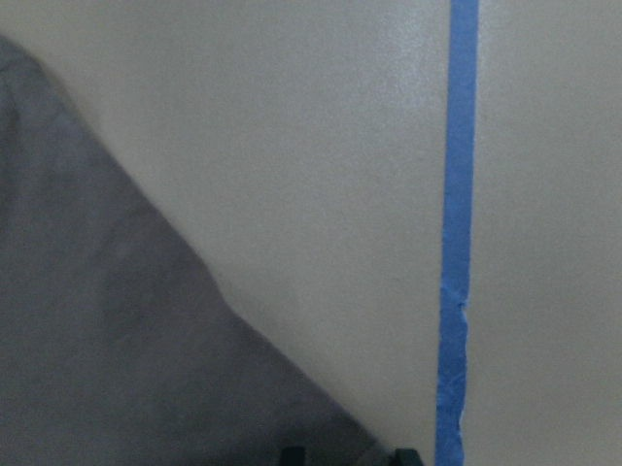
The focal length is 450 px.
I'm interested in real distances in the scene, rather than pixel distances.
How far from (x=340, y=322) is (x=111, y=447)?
3.72 inches

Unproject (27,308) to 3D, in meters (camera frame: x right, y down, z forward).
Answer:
(-0.106, 0.029, 0.167)

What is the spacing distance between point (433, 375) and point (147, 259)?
11.2 centimetres

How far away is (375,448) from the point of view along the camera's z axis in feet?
0.52

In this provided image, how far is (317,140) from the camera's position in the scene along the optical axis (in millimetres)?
168

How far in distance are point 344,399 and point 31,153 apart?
149 millimetres

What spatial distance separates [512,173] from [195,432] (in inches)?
5.84

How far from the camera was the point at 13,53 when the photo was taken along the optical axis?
174 mm

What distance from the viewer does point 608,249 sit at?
0.527ft

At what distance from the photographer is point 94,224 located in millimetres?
169

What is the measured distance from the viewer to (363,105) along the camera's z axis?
168 mm

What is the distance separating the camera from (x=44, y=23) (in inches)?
6.91

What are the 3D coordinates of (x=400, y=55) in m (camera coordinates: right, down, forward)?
(0.033, -0.066, 0.169)

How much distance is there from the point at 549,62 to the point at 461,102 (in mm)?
36

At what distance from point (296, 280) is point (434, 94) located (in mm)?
86

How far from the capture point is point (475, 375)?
159 millimetres

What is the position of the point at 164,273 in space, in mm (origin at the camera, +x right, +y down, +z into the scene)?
(-55, 15, 166)

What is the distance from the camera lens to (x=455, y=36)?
0.553 feet
